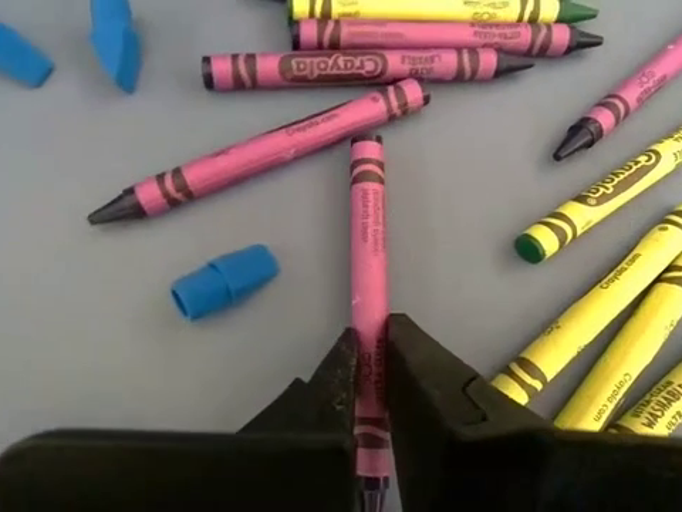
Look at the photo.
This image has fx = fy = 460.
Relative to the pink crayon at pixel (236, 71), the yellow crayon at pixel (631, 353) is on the right in the image.
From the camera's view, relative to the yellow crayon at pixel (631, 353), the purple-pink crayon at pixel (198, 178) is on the left.
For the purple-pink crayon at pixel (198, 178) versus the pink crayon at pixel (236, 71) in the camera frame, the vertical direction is down.
